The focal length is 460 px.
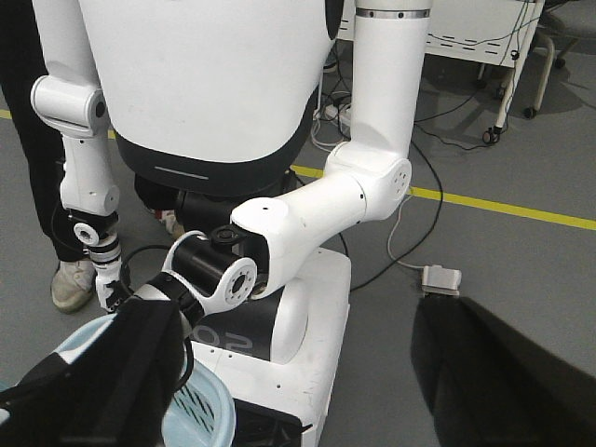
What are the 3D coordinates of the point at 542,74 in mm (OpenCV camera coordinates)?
(1250, -686, 2367)

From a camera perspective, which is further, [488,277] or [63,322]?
[488,277]

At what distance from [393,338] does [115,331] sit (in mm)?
1420

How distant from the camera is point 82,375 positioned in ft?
0.279

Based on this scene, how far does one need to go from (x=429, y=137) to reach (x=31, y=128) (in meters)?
1.782

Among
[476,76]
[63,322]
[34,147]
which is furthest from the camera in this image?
[476,76]

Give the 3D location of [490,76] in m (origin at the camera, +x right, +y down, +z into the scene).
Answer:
(1.155, -0.787, 2.773)

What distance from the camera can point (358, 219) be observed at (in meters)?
0.573

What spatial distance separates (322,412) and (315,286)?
0.285 m

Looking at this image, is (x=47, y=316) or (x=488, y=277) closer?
(x=47, y=316)

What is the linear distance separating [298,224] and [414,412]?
990 mm

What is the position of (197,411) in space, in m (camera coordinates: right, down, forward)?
(-0.115, 0.236, 0.538)

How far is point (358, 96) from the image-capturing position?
0.569 meters

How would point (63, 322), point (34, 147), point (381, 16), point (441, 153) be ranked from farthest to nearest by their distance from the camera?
point (441, 153) → point (63, 322) → point (34, 147) → point (381, 16)

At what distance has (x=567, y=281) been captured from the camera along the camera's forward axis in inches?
64.29

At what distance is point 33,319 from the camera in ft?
4.722

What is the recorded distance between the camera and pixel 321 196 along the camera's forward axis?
1.757ft

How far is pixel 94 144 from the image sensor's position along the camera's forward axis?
784 mm

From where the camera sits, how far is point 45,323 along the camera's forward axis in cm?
143.2

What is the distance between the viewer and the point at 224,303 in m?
0.425

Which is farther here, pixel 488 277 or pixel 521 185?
pixel 521 185

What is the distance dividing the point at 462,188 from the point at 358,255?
646mm

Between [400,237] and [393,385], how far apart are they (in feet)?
2.028
